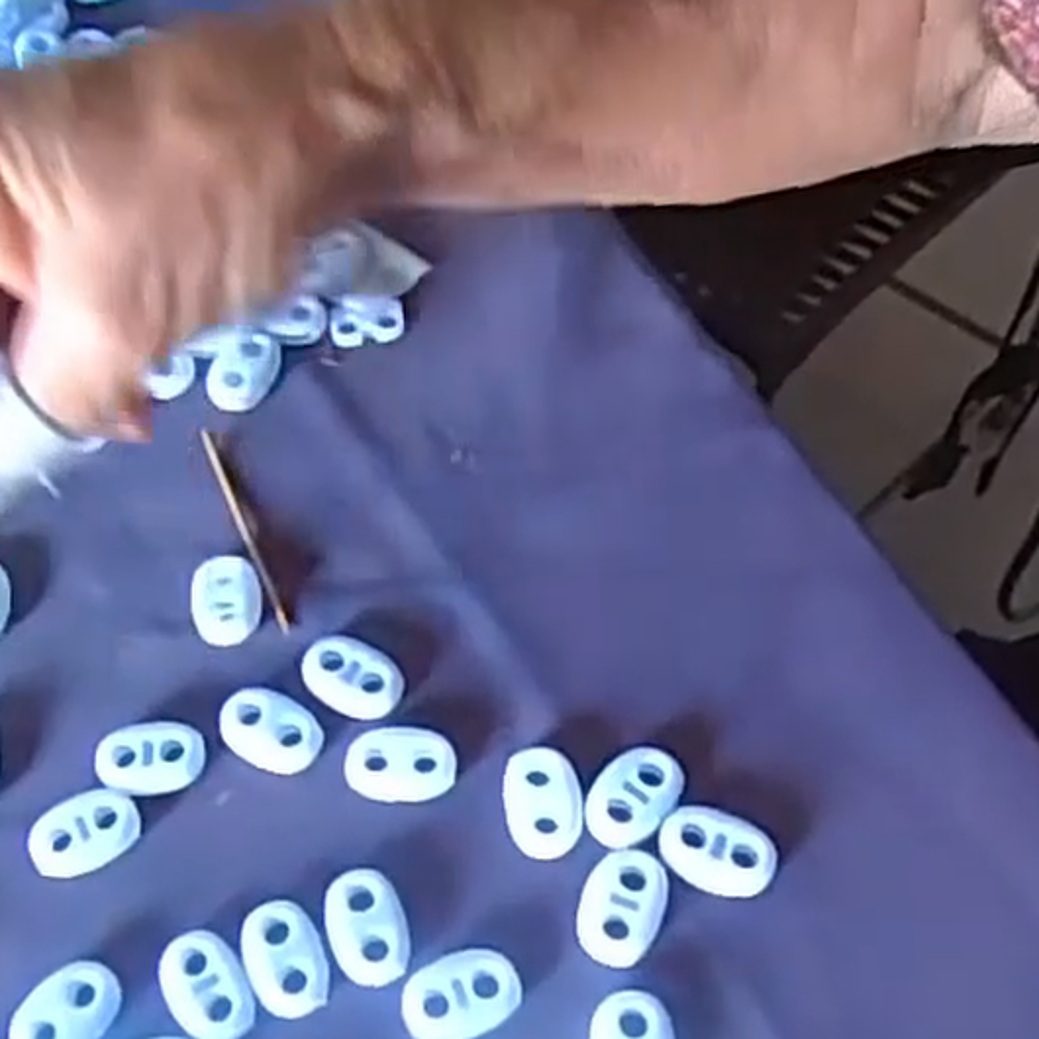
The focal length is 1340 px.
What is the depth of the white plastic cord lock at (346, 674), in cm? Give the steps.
Endpoints: (301, 679), (404, 679)
Actual span ≈ 2.2 cm
Span in the image = 404 - 301 = 103 px
Distance = focal length · actual span / span in the image = 1340 · 2.2 / 103 = 28.6 cm
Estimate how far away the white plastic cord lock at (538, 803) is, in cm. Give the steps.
Endpoints: (543, 746), (543, 861)
Actual span ≈ 2.3 cm
Span in the image = 861 - 746 = 115 px
Distance = focal length · actual span / span in the image = 1340 · 2.3 / 115 = 26.8 cm
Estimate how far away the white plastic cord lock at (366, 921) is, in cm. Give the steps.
Endpoints: (366, 869), (366, 988)
Actual span ≈ 2.3 cm
Span in the image = 988 - 869 = 119 px
Distance = focal length · actual span / span in the image = 1340 · 2.3 / 119 = 25.9 cm
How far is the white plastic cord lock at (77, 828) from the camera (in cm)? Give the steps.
Endpoints: (31, 863), (136, 804)
Actual span ≈ 2.5 cm
Span in the image = √((136 - 31)² + (863 - 804)²) = 120 px
Distance = focal length · actual span / span in the image = 1340 · 2.5 / 120 = 27.9 cm
